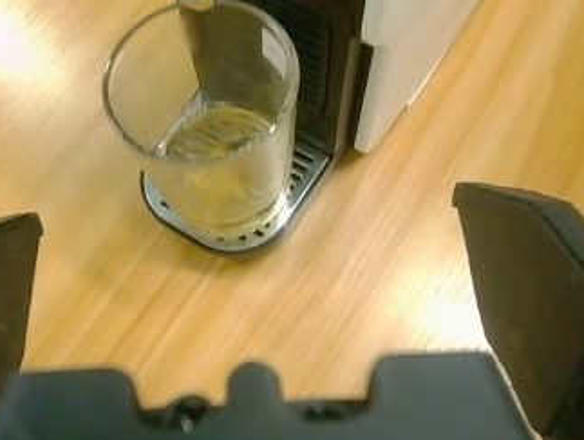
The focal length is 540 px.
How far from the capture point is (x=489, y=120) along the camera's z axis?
0.316m

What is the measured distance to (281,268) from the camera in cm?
28.1

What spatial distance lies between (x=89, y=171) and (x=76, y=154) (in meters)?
0.014

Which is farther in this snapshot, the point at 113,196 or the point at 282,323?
the point at 113,196

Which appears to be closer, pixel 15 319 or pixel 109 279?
pixel 15 319

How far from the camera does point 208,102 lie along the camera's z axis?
0.886 ft

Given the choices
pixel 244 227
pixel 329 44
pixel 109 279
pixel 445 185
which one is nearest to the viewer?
pixel 329 44

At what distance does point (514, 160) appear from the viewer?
30.6 centimetres

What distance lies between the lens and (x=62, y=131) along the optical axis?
315 millimetres

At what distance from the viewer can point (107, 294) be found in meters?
0.275

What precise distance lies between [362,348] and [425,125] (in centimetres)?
13.3

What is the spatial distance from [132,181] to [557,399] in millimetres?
257

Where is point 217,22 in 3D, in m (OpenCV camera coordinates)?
(-0.030, -0.078, 0.216)

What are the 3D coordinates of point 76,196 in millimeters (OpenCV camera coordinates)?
(-122, -13, 297)

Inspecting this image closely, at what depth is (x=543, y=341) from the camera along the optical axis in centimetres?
9.0

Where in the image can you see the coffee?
(217, 147)

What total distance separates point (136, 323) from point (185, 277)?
0.112 feet

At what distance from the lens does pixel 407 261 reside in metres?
0.283
